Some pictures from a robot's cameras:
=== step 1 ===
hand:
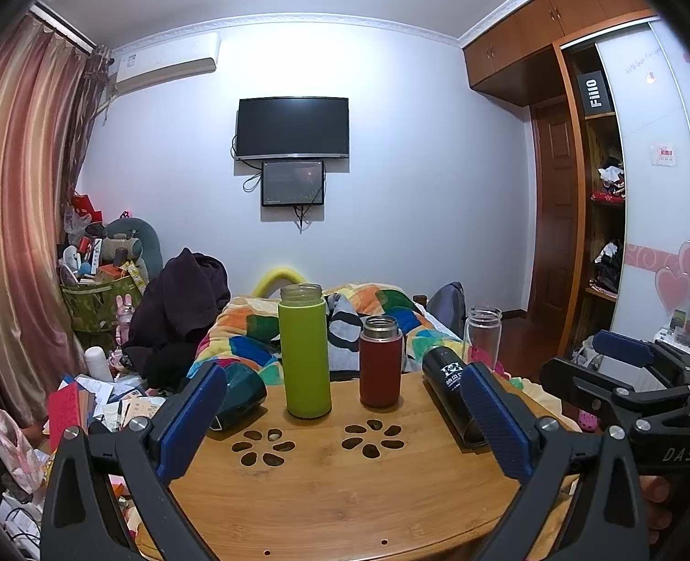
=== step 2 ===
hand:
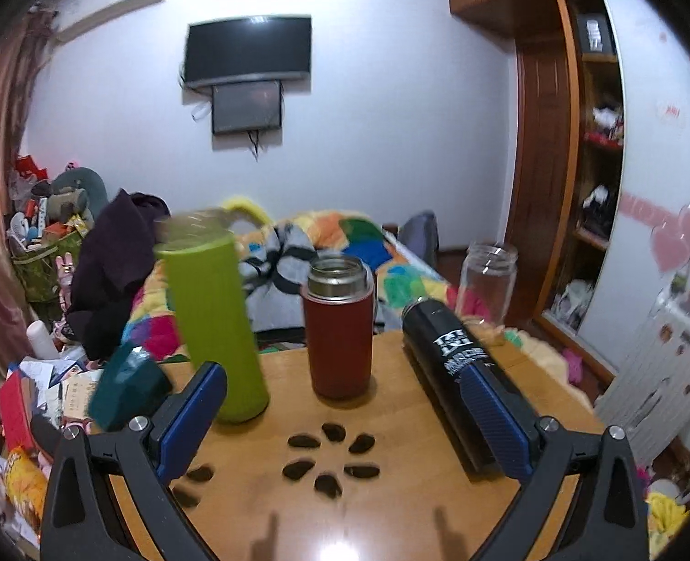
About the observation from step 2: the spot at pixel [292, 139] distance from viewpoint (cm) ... 152
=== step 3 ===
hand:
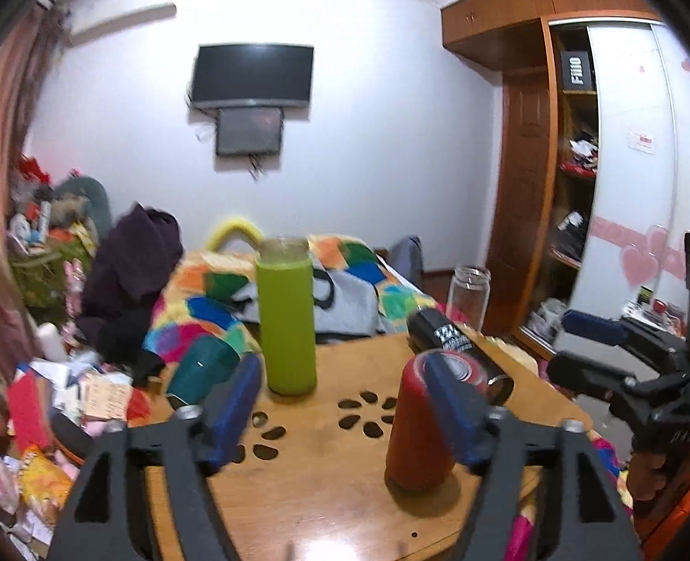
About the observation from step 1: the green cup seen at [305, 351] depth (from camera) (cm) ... 34
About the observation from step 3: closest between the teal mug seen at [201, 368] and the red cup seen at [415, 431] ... red cup
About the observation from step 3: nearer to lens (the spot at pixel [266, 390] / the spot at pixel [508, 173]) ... spot at pixel [266, 390]
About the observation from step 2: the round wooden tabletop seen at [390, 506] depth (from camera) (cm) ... 15
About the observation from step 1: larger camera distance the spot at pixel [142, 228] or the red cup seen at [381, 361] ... spot at pixel [142, 228]
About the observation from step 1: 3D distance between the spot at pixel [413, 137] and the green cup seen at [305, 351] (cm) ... 197
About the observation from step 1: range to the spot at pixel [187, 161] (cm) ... 158
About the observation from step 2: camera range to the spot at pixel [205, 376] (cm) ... 9
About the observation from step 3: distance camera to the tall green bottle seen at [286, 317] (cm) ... 29
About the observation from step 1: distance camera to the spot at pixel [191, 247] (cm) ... 173
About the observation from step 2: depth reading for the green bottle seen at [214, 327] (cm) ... 19
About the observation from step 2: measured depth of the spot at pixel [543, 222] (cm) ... 185
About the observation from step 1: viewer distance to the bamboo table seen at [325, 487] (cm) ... 23
